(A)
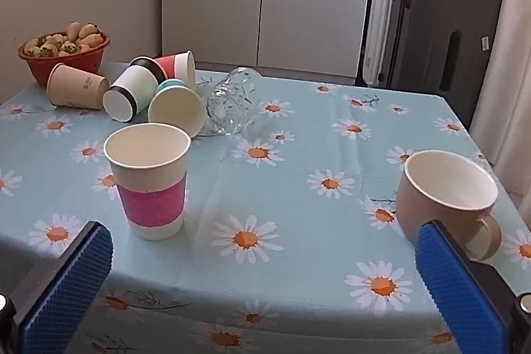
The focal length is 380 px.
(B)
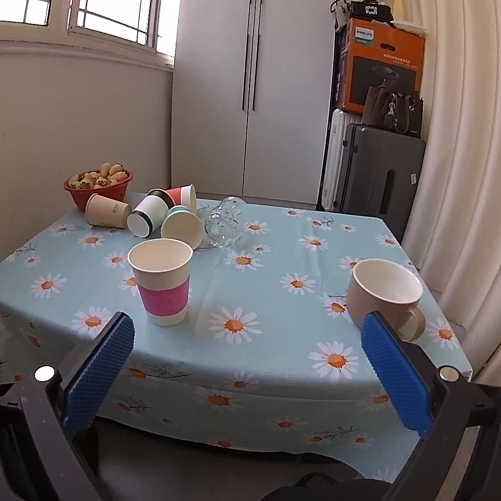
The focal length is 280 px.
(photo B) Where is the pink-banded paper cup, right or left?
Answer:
left
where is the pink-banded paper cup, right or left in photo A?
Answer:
left
